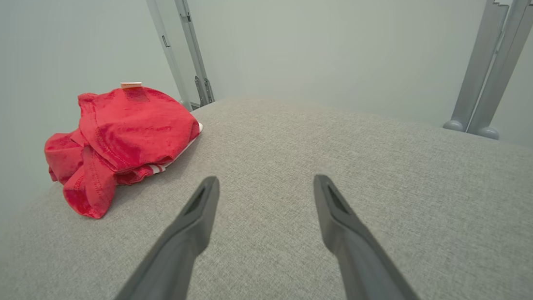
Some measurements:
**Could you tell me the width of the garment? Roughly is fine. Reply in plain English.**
19 centimetres

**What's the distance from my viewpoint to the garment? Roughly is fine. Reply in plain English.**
Around 27 centimetres.

